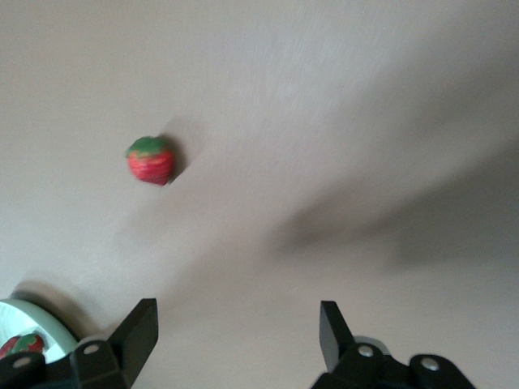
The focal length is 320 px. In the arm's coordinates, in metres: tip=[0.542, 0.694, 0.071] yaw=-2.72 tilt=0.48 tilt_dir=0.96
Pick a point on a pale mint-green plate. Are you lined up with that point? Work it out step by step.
Pale mint-green plate: pixel (22, 318)
Where the gripper would land: (287, 245)
Gap right in the image ≈ -0.365 m
Gap up in the image ≈ -0.183 m
Image right, in the arm's axes = (cos(yaw), sin(yaw)) = (cos(-2.72), sin(-2.72)) = (-0.912, -0.409)
Image up, in the arm's axes = (-sin(yaw), cos(yaw)) = (0.409, -0.912)
Move = gap right · image right + gap up · image up = -0.365 · (-0.912, -0.409) + (-0.183) · (0.409, -0.912) = (0.258, 0.316) m
Target = tip + move = (0.542, 0.694) + (0.258, 0.316) = (0.800, 1.010) m
Distance to move = √(0.258² + 0.316²) = 0.408 m
Lined up (within 0.02 m)? 0.408 ≥ 0.02, so no
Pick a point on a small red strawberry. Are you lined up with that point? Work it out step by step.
Small red strawberry: pixel (150, 157)
Where the gripper would land: (287, 245)
Gap right in the image ≈ -0.100 m
Gap up in the image ≈ 0.060 m
Image right, in the arm's axes = (cos(yaw), sin(yaw)) = (cos(-2.72), sin(-2.72)) = (-0.912, -0.409)
Image up, in the arm's axes = (-sin(yaw), cos(yaw)) = (0.409, -0.912)
Move = gap right · image right + gap up · image up = -0.100 · (-0.912, -0.409) + 0.060 · (0.409, -0.912) = (0.116, -0.014) m
Target = tip + move = (0.542, 0.694) + (0.116, -0.014) = (0.658, 0.680) m
Distance to move = √(0.116² + (-0.014)²) = 0.117 m
Lined up (within 0.02 m)? 0.117 ≥ 0.02, so no
